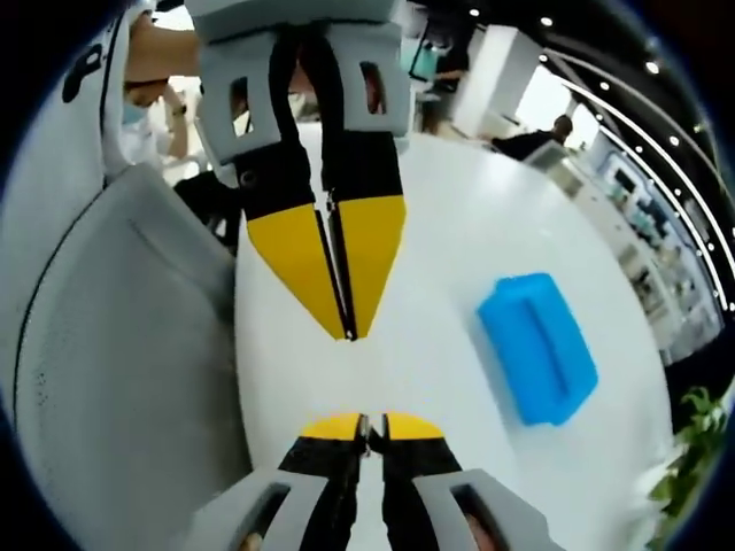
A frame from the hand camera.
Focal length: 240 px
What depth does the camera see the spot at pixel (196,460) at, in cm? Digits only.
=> 12.4
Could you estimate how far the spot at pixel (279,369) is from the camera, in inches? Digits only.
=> 7.6
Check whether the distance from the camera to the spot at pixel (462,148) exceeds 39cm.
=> yes
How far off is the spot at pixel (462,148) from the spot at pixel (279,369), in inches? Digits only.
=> 30.4
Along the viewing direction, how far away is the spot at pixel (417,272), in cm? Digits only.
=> 28.6
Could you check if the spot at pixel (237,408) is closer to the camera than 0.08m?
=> no
